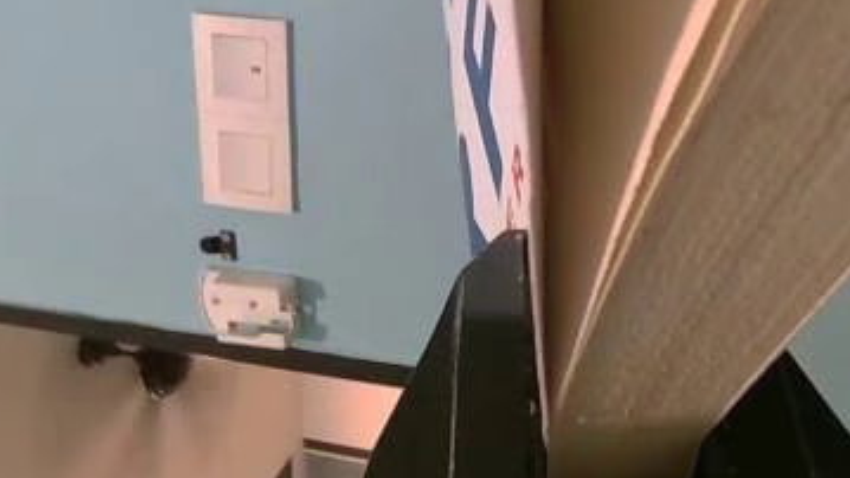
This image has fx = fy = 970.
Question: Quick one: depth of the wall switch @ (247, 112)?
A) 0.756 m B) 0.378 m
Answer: A) 0.756 m

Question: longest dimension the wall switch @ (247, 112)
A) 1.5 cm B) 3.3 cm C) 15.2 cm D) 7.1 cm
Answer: C) 15.2 cm

